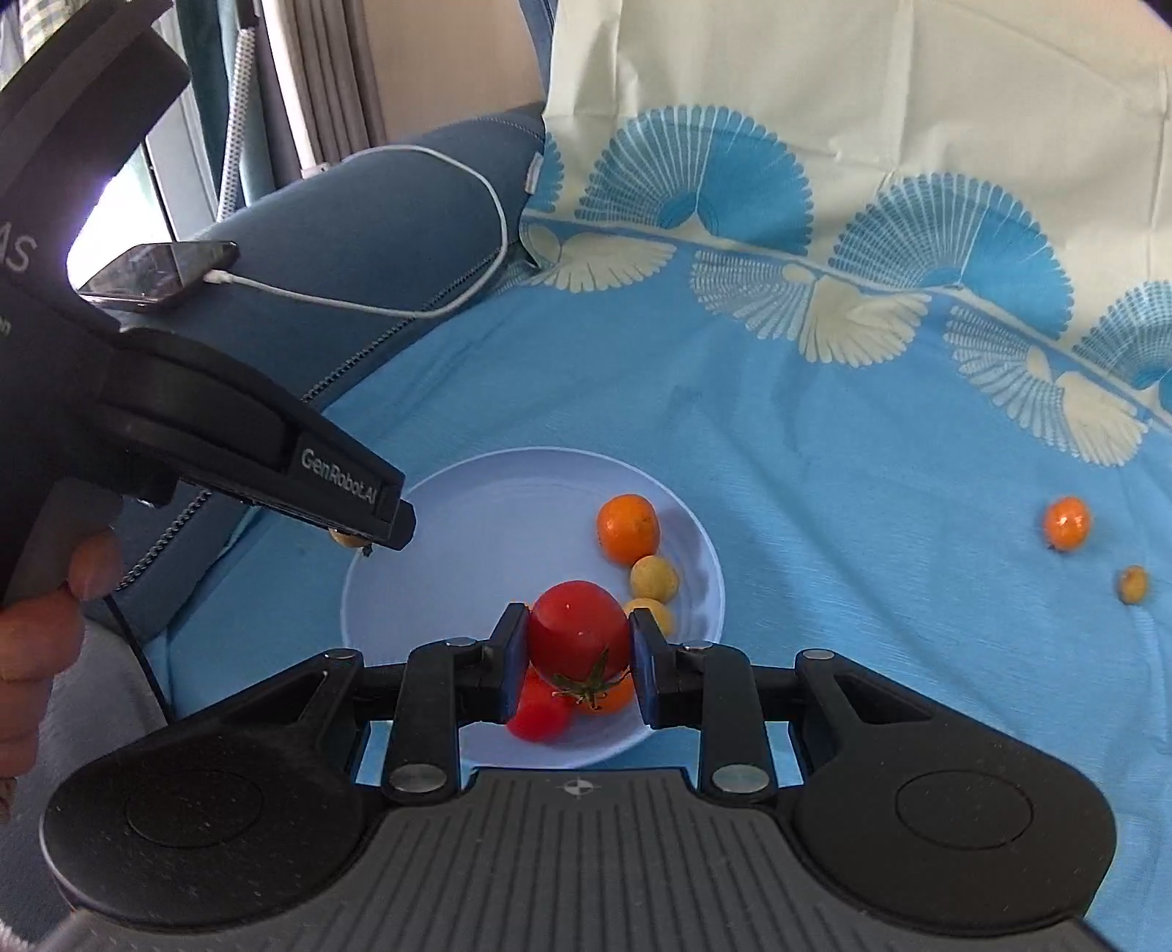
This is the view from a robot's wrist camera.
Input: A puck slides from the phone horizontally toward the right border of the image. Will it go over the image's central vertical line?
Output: yes
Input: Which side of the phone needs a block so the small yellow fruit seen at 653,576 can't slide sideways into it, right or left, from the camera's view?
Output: right
